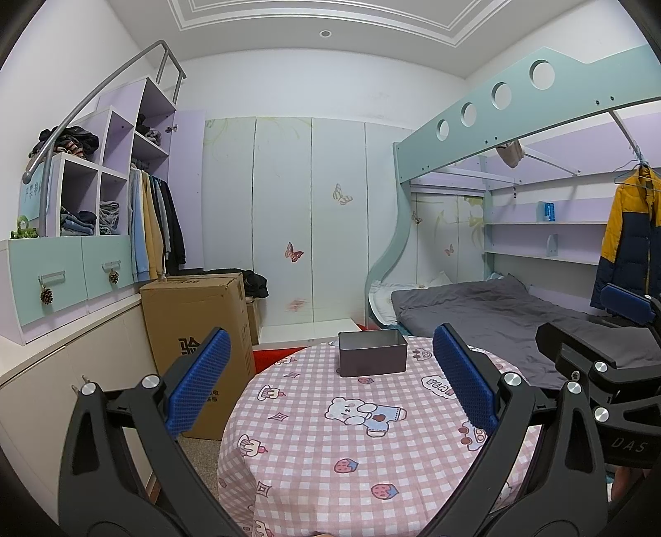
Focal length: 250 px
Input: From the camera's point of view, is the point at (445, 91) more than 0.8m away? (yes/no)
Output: Yes
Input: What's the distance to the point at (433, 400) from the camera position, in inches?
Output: 14.7in
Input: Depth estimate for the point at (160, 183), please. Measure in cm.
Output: 122.4cm
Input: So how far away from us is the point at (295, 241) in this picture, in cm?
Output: 168.0cm
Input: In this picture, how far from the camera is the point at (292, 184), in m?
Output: 1.649m
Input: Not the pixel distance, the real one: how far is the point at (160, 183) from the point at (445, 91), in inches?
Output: 96.3in
